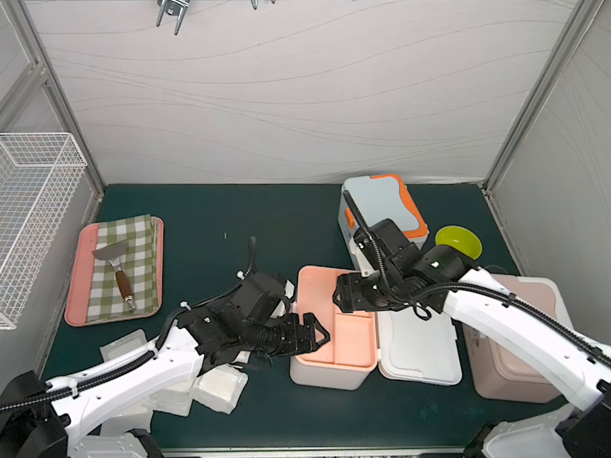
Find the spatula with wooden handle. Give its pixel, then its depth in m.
(118, 249), 1.082 m
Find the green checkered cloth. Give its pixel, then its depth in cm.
(139, 263), 105.0 cm
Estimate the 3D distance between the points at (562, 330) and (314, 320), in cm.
36.4
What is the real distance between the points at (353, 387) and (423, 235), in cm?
36.7
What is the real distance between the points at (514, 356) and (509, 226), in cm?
82.0
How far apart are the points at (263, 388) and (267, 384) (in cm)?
1.3
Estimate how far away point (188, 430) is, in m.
0.81
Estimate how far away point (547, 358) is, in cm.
45.4
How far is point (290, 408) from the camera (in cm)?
83.6
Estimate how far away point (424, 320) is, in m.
0.62
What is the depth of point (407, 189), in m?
1.05
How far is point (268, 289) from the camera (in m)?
0.61
